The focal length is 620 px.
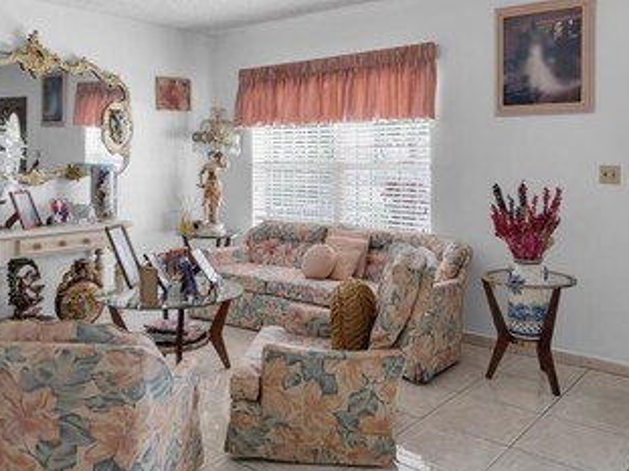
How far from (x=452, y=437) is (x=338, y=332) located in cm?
83

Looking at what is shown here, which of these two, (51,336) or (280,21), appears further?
(280,21)

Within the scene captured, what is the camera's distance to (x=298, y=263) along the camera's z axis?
5171mm

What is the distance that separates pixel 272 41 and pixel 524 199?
116 inches

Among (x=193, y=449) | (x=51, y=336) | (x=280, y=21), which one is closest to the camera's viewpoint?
(x=51, y=336)

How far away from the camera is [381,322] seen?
2.89 m

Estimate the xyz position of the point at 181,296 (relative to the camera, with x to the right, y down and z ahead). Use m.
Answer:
(-0.74, 0.32, 3.43)

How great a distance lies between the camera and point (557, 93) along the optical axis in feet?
13.5

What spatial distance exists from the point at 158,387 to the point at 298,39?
13.2ft

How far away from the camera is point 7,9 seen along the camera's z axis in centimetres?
451

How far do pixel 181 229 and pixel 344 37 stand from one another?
7.33 ft

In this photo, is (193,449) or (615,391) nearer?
(193,449)

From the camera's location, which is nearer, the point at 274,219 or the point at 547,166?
the point at 547,166

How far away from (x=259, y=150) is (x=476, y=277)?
2.42m

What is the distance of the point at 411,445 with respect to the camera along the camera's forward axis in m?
3.08

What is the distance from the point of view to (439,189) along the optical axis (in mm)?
4739

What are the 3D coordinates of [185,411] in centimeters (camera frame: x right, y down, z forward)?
(-51, 68, 248)

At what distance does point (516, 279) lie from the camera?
371cm

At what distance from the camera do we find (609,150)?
13.0 ft

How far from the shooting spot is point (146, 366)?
2.03 metres

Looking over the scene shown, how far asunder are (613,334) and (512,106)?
5.34ft

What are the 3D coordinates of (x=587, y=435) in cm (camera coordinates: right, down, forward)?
(135, 98, 323)

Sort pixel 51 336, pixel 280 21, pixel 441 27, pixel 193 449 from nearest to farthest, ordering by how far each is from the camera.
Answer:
pixel 51 336, pixel 193 449, pixel 441 27, pixel 280 21
